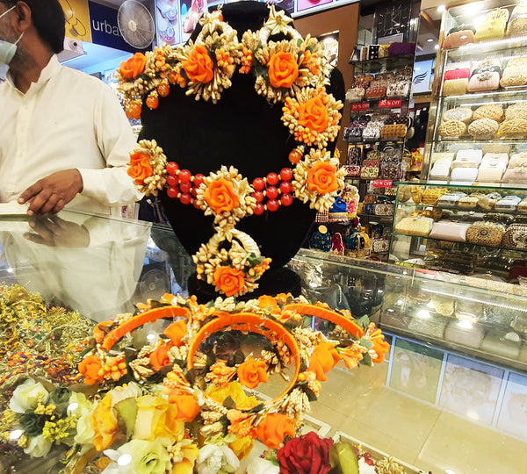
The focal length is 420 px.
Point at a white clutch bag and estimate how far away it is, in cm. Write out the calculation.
Pixel: (450, 231)
Endpoints: (431, 230), (465, 231)
Size in the image = sqrt((465 - 431)^2 + (231 - 230)^2) = 34 px
Actual size: about 18.0 cm
Distance = focal length * actual size / size in the image = 420 * 18.0 / 34 = 222.4 cm
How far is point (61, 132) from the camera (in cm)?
170.6
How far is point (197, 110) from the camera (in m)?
0.988
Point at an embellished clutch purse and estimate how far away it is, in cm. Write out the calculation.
Pixel: (486, 233)
Endpoints: (466, 233), (503, 233)
Size in the image = 503 - 466 = 37 px
Actual size: about 18.5 cm
Distance = focal length * actual size / size in the image = 420 * 18.5 / 37 = 210.0 cm
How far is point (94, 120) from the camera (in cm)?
176.3
